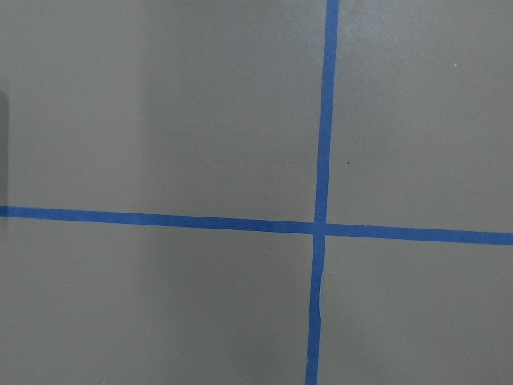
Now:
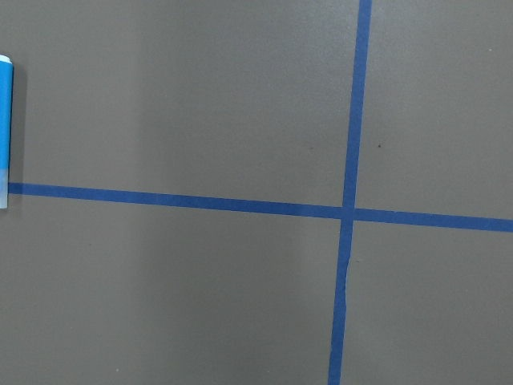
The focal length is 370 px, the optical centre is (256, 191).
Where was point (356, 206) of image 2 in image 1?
[327, 221]
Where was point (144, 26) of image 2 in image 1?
[119, 52]
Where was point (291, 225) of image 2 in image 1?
[265, 241]
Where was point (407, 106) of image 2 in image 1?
[375, 122]
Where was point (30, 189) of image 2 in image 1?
[15, 212]
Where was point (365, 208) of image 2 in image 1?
[336, 223]
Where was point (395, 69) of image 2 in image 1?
[362, 87]
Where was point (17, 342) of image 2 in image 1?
[9, 358]
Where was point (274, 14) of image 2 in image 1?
[243, 37]
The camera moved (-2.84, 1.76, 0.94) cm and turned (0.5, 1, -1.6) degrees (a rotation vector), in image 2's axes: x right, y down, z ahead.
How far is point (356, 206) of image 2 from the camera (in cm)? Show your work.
In image 1: (327, 221)
Lens distortion: small
Corrected for the turn = (327, 221) rotated by (-0.5, -1, 1.6) degrees = (319, 226)
Shift in x = 319 - 356 = -37 px
Pixels from centre = 319 - 256 = 63 px
Depth = (focal length * move right - pixels from centre * move ahead) / shift = (370 * (-2.84) - 63 * 0.94) / (-37) = (-1050.8 - 59.22) / (-37) = -1110.02 / (-37) = 30.0 cm
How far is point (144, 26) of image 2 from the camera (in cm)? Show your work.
In image 1: (119, 52)
Lens distortion: small
Corrected for the turn = (119, 52) rotated by (-0.5, -1, 1.6) degrees = (116, 51)
Shift in x = 116 - 144 = -28 px
Pixels from centre = 116 - 256 = -140 px
Depth = (focal length * move right - pixels from centre * move ahead) / shift = (370 * (-2.84) - (-140) * 0.94) / (-28) = (-1050.8 - (-131.6)) / (-28) = -919.2 / (-28) = 32.8 cm
